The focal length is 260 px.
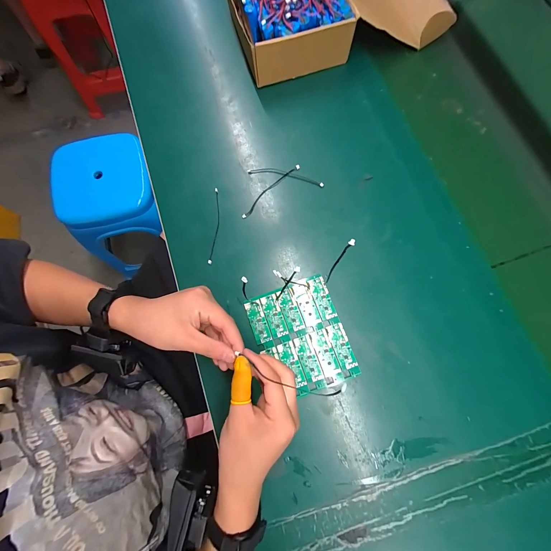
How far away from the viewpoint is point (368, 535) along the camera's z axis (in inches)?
12.14

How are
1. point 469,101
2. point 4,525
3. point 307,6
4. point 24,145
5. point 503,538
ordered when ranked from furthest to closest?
point 24,145 > point 469,101 > point 307,6 > point 503,538 > point 4,525

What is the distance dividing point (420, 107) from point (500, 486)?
0.573 metres

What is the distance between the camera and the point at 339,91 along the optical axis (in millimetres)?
463

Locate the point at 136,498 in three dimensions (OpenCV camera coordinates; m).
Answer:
(-0.143, 0.230, 0.266)

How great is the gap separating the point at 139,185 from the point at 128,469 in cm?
69.6

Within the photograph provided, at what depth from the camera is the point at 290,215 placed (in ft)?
1.357

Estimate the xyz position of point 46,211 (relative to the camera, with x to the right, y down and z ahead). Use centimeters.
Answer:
(-119.8, -33.3, 135.1)

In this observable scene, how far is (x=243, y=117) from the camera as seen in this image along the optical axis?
457 mm

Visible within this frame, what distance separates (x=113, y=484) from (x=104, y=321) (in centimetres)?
16.3

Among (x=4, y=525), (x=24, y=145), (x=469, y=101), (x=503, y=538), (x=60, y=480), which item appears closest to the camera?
(x=4, y=525)

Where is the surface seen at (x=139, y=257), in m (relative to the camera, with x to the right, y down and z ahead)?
(-0.605, -0.081, 1.152)

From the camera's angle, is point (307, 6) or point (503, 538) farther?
point (307, 6)

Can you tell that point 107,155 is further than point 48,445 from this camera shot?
Yes

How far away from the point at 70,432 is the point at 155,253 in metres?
1.002

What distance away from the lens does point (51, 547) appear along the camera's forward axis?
204 mm

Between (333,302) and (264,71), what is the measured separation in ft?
1.337

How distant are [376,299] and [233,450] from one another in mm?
262

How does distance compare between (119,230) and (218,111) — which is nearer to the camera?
(218,111)

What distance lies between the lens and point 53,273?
33.3cm

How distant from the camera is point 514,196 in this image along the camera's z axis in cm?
41.5

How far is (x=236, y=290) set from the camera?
389 mm

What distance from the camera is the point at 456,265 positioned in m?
0.375
